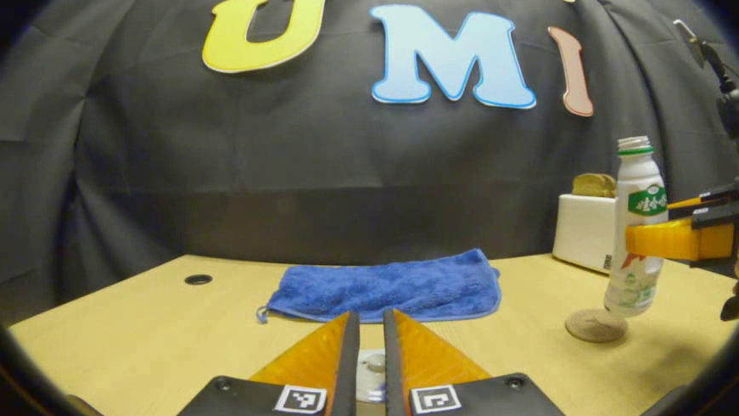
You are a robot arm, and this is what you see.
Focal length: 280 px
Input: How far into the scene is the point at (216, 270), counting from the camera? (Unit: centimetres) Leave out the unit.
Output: 54.0
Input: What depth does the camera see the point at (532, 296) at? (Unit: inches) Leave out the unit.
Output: 15.5
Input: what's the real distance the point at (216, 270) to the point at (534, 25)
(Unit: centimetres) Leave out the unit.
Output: 112.2
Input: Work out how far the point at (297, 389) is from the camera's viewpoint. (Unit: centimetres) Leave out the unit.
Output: 6.5
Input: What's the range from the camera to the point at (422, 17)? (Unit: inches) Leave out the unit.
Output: 20.5
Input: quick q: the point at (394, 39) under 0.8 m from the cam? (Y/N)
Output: Y.
